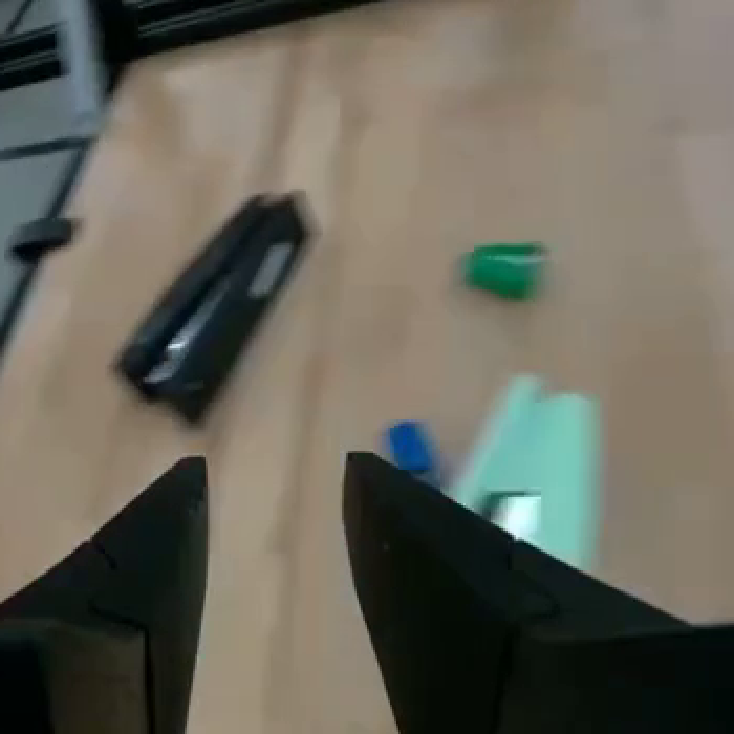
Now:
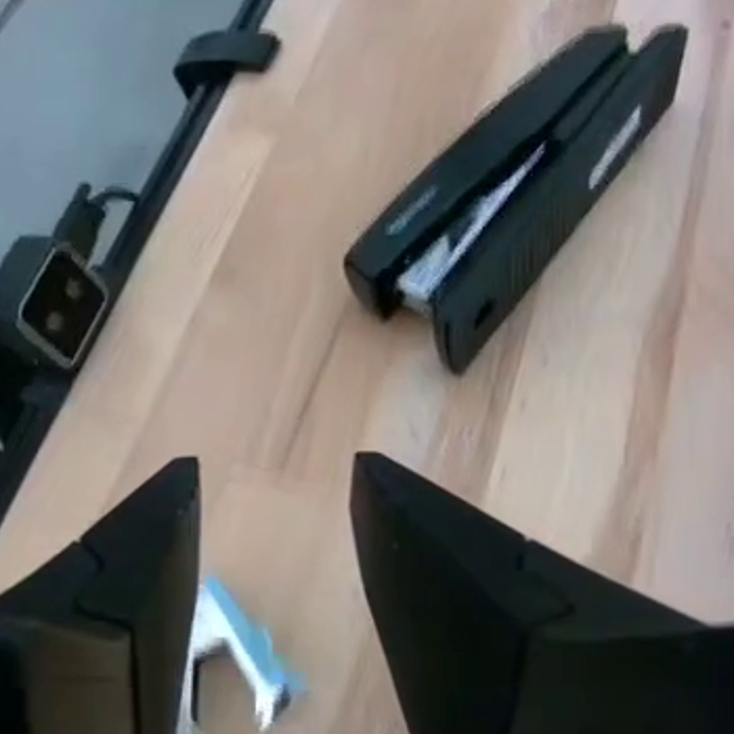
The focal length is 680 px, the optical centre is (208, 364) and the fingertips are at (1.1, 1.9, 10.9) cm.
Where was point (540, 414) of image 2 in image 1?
[244, 444]
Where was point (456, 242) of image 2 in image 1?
[181, 347]
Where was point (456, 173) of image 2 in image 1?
[174, 301]
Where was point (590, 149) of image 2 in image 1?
[248, 277]
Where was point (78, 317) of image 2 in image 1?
out of view
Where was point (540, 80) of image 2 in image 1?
[223, 236]
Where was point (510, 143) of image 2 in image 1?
[206, 279]
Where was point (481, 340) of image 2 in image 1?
[203, 406]
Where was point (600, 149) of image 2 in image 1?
[253, 276]
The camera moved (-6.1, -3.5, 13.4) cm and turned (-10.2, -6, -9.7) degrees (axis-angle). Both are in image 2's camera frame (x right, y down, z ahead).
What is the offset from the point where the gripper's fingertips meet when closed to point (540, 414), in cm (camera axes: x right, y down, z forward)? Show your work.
Match in image 1: (244, 444)
Lens distortion: small
With the camera's turn undone = (244, 444) rotated by (10.2, 6, 9.7) degrees = (312, 334)
Disparity in x = 312 - 540 = -228 px
Pixels from centre = 312 - 208 = 104 px
Depth = (focal length * move right - pixels from centre * move ahead) / disparity = (680 * (-6.1) - 104 * 13.4) / (-228) = (-4148 - 1393.6) / (-228) = -5541.6 / (-228) = 24.3 cm
Right of the camera = (x - centre x) * depth / focal length = (540 - 208) * 24.3 / 680 = 11.9 cm
Down from the camera = (y - centre y) * depth / focal length = (414 - 364) * 24.3 / 680 = 1.8 cm
Offset = (right, down, depth) - fingertips = (11.9, 1.8, 24.3) - (1.1, 1.9, 10.9) = (10.8, -0.1, 13.4) cm
Would the fingertips close on that exact spot? no
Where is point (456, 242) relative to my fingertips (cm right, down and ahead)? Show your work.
Match in image 1: (181, 347)
Lens distortion: small
With the camera's turn undone = (181, 347) rotated by (10.2, 6, 9.7) degrees = (266, 226)
Disparity in x = 266 - 456 = -190 px
Pixels from centre = 266 - 208 = 58 px
Depth = (focal length * move right - pixels from centre * move ahead) / disparity = (680 * (-6.1) - 58 * 13.4) / (-190) = (-4148 - 777.2) / (-190) = -4925.2 / (-190) = 25.9 cm
Right of the camera = (x - centre x) * depth / focal length = (456 - 208) * 25.9 / 680 = 9.4 cm
Down from the camera = (y - centre y) * depth / focal length = (242 - 364) * 25.9 / 680 = -4.6 cm
Offset = (right, down, depth) - fingertips = (9.4, -4.6, 25.9) - (1.1, 1.9, 10.9) = (8.3, -6.5, 15.0) cm
Would the fingertips close on that exact spot? no
